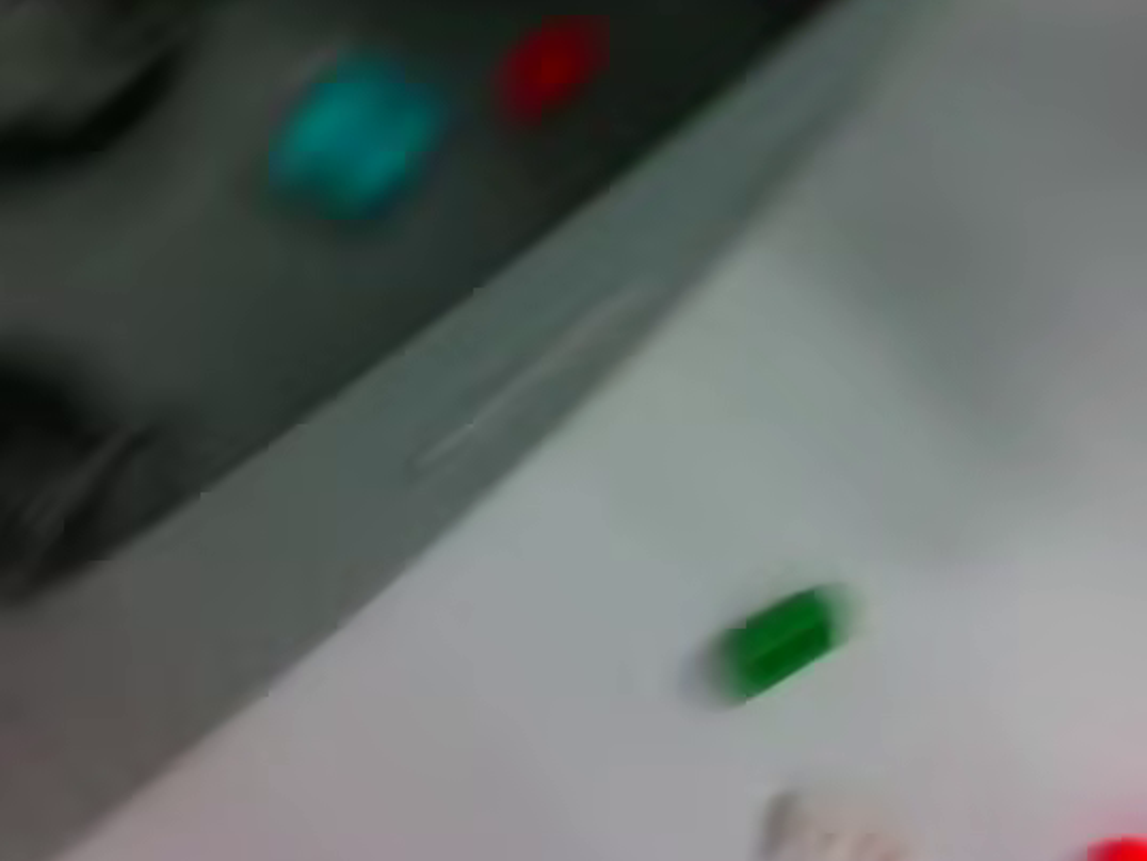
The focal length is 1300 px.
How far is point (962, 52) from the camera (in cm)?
40.3
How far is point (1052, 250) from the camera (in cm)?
38.5
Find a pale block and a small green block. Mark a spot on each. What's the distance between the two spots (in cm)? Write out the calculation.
Pale block: at (836, 840), depth ≈ 31.3 cm
Small green block: at (785, 640), depth ≈ 31.9 cm
Difference across the image ≈ 4.8 cm
Depth difference = 31.9 − 31.3 = 0.6 cm
Straight-line distance = √(difference across the image² + depth difference²) = √(4.8² + 0.6²) = 4.8 cm
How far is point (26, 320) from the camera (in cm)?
31.3
